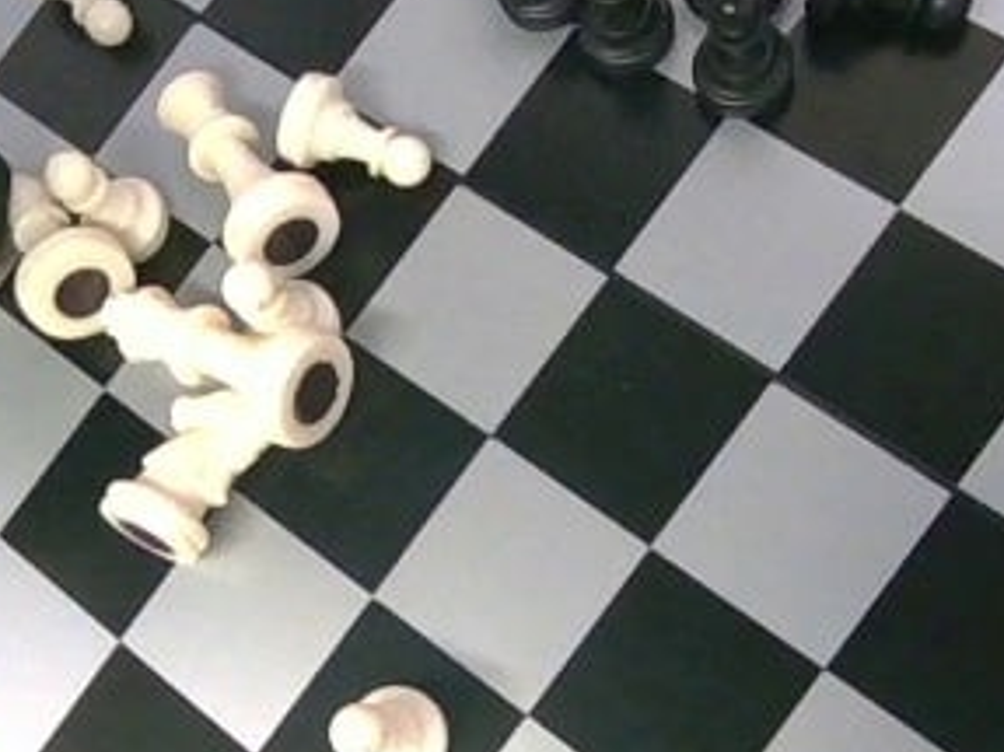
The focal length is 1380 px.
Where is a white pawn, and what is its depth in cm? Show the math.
Pixel: (320, 124)
Edge pixels: (280, 113), (424, 143)
Apparent size = √((424 − 280)² + (143 − 113)²) = 147 px
True size ≈ 2.4 cm
Distance from the camera = focal length × true size ÷ apparent size = 1380 × 2.4 ÷ 147 = 22.5 cm
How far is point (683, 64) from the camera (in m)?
0.22
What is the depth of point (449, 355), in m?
0.22
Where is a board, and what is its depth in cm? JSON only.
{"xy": [827, 487], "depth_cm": 20.3}
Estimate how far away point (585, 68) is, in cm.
22.6
